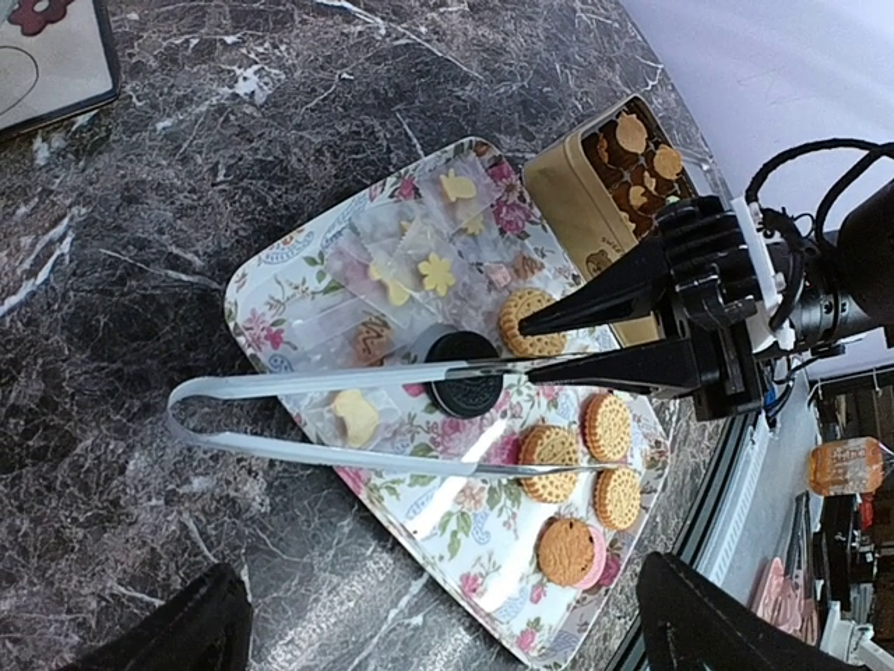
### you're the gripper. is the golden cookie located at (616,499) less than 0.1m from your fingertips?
no

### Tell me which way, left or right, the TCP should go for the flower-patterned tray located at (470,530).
right

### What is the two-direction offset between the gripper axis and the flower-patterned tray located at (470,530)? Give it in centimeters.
1.6cm right, 10.7cm down

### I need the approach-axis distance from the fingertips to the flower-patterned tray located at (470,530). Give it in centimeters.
11.8cm

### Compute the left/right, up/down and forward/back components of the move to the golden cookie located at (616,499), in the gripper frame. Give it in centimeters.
12.3cm right, 14.0cm down, 17.1cm forward

